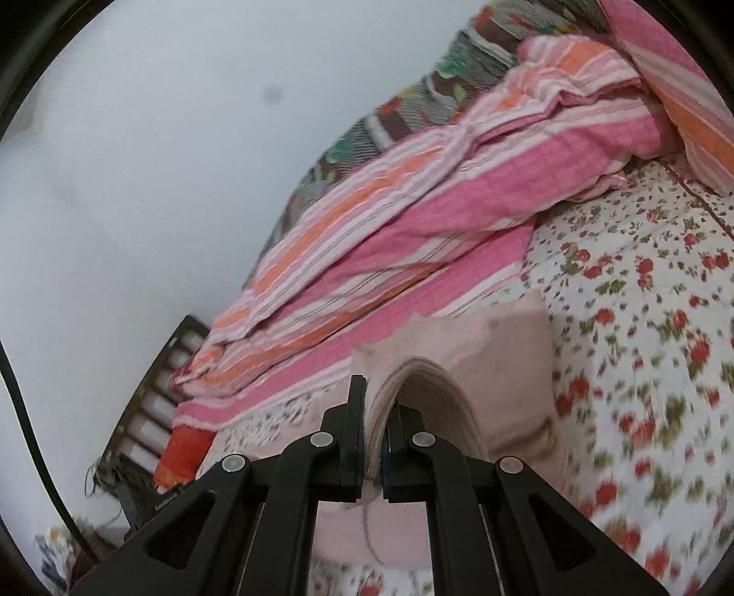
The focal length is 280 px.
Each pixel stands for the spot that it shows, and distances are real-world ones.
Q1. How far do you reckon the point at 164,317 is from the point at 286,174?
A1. 1.060 meters

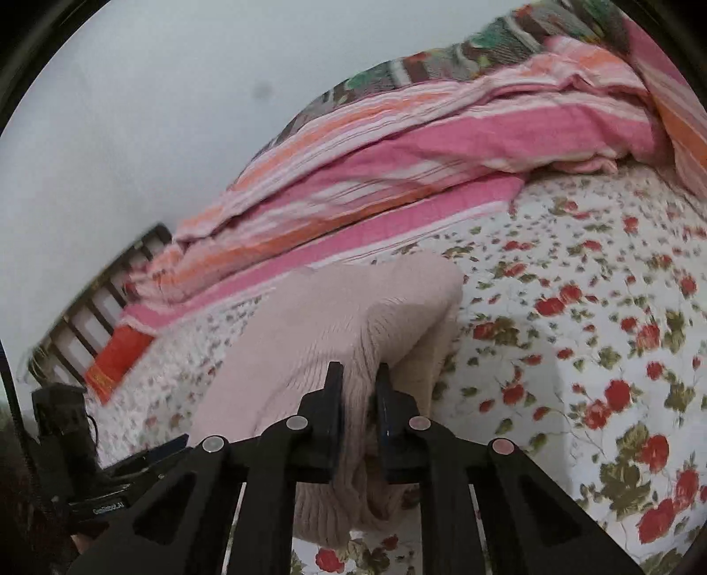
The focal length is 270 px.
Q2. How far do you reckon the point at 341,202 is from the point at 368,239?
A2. 0.081 meters

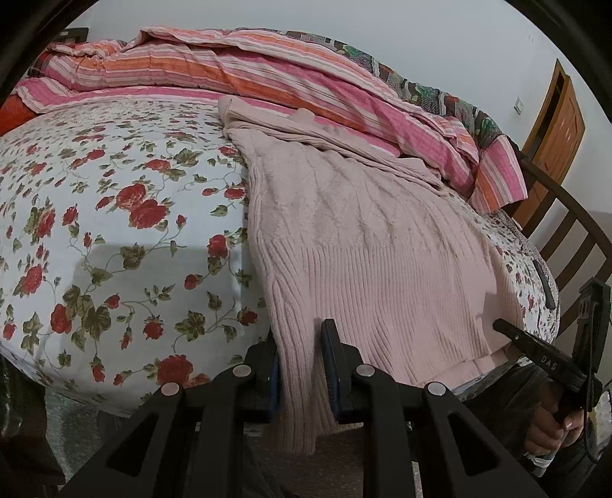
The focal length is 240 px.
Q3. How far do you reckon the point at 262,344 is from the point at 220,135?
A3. 0.234 meters

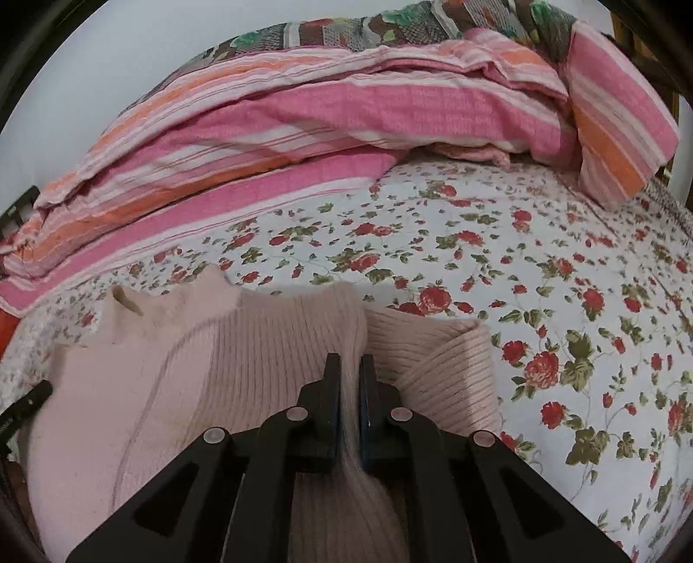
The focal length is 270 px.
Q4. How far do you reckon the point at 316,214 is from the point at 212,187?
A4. 0.196 meters

